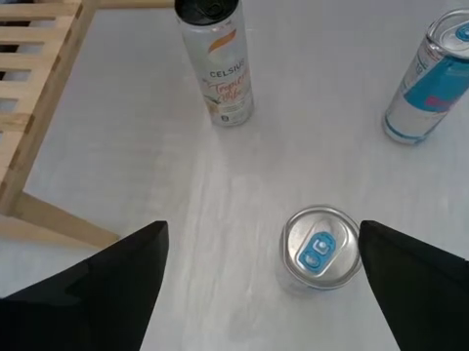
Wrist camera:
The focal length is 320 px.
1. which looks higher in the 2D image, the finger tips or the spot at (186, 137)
the spot at (186, 137)
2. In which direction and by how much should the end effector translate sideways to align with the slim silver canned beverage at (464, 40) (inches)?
right: 6.5 in
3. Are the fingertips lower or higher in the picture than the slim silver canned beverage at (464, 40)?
lower
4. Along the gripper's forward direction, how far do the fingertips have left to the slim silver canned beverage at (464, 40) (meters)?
0.162 m
